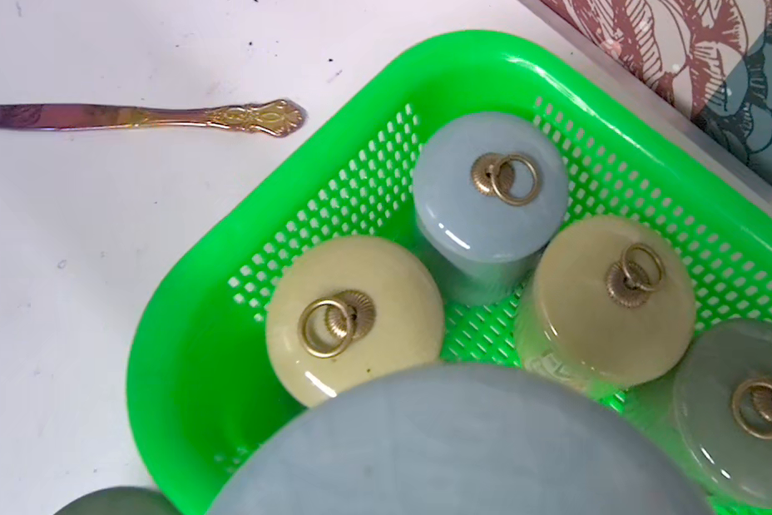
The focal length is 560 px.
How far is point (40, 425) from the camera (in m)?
0.314
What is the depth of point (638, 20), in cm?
43.3
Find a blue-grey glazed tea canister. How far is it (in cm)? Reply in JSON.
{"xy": [489, 170], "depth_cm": 27.4}
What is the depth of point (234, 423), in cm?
27.1
